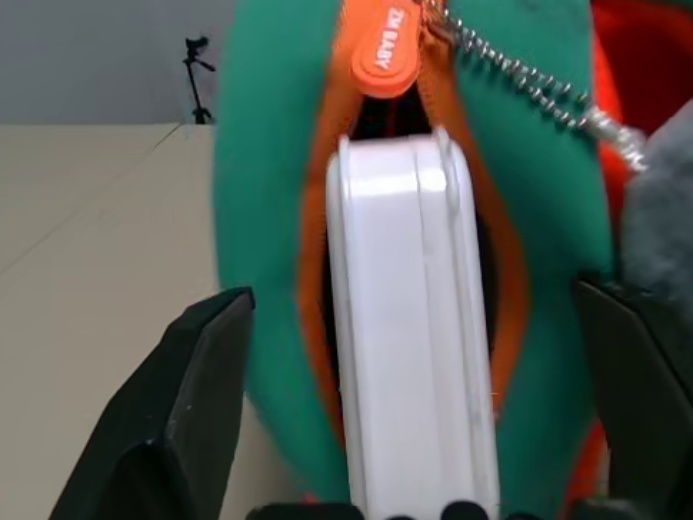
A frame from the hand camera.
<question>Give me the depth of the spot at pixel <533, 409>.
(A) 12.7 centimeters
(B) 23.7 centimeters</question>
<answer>(A) 12.7 centimeters</answer>
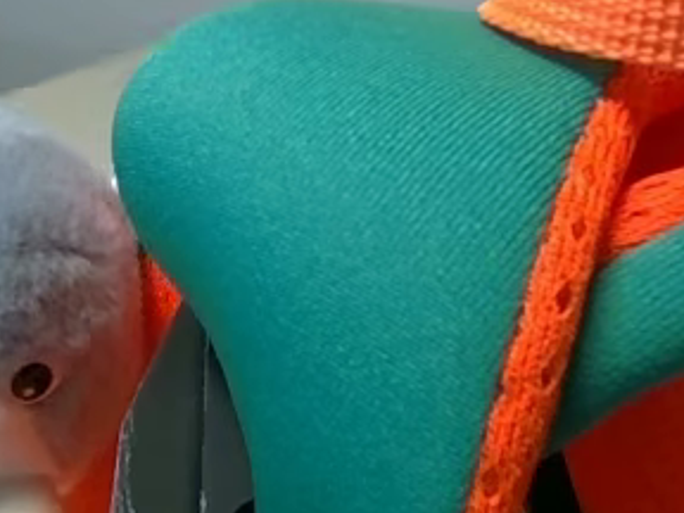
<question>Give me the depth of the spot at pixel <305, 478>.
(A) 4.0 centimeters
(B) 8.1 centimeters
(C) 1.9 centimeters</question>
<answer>(B) 8.1 centimeters</answer>
